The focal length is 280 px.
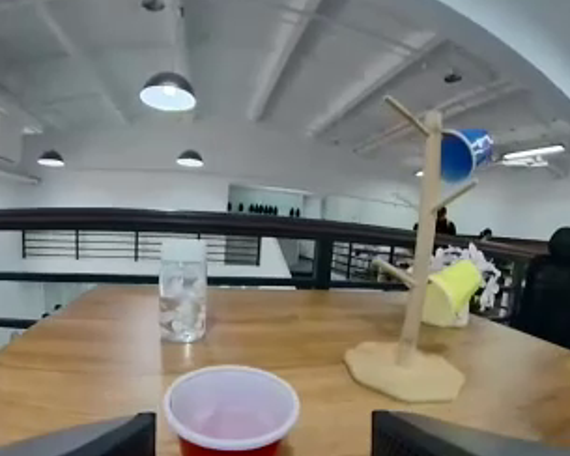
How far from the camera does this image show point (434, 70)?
11.847 ft

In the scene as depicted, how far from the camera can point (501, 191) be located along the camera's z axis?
565.1cm

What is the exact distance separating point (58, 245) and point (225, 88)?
504.4 centimetres

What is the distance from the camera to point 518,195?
5.276m

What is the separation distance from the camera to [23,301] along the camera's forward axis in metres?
5.056

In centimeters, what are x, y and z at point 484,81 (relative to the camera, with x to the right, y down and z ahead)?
(285.0, -219.9, 350.6)

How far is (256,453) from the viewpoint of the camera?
108mm

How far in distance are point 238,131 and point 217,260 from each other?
3153 millimetres

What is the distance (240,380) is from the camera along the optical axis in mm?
161

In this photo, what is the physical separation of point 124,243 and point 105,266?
0.686m

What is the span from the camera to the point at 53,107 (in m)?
4.375

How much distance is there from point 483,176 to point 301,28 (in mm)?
5432

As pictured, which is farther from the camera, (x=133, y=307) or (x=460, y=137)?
(x=133, y=307)

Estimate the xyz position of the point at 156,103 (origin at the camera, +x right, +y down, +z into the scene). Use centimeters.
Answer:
(-117.9, -120.5, 245.5)

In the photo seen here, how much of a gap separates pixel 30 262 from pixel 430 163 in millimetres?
7799

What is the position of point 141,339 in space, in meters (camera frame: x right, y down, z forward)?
(-0.208, 0.156, 0.352)

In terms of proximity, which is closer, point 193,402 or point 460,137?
point 193,402

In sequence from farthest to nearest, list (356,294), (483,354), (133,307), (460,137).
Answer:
1. (356,294)
2. (133,307)
3. (483,354)
4. (460,137)

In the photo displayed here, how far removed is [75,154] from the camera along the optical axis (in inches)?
214.51

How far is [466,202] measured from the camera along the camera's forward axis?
650.0 centimetres

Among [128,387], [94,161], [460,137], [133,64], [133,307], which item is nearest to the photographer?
[128,387]

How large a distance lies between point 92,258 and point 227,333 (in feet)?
22.275

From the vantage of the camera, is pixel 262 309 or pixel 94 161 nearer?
pixel 262 309
